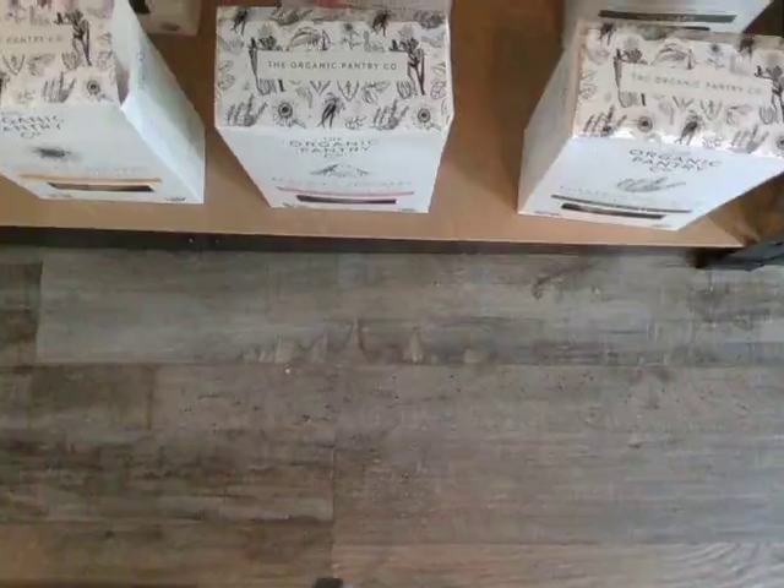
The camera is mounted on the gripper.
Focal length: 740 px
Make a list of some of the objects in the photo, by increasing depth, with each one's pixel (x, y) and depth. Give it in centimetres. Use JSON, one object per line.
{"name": "white cardboard box", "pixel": [657, 126], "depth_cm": 37.8}
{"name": "white cardboard box", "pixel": [321, 108], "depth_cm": 38.0}
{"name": "white cardboard box", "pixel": [90, 109], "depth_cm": 38.4}

